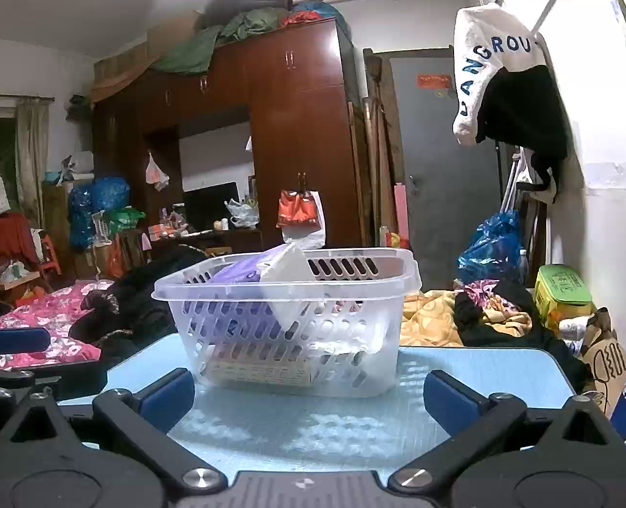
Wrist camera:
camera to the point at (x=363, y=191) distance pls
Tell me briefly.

Maybe 8.6 feet.

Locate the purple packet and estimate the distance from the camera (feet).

(x=237, y=273), 1.2 feet

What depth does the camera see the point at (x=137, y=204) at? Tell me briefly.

Roughly 10.3 feet from the viewpoint.

